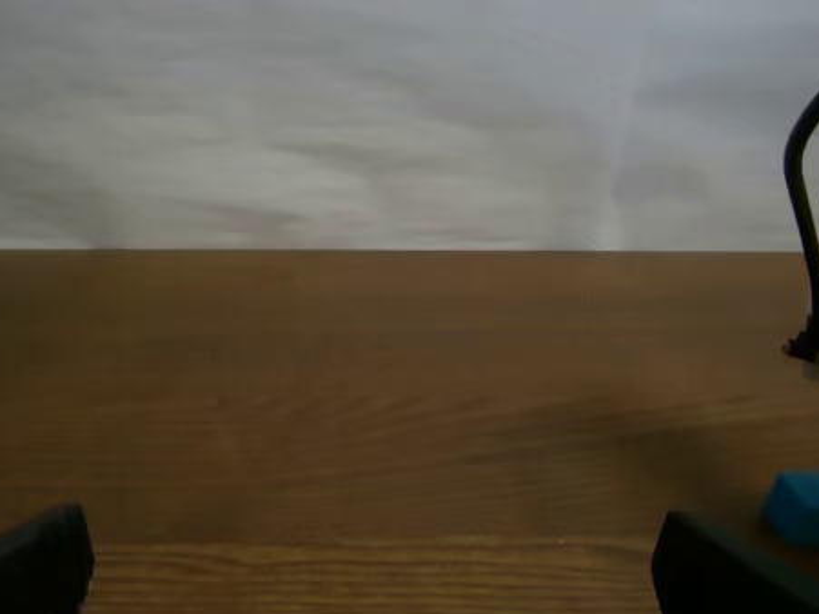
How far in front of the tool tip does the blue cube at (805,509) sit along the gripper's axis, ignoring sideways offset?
169 millimeters

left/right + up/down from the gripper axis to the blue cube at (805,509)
right: 215 millimeters and down: 142 millimeters

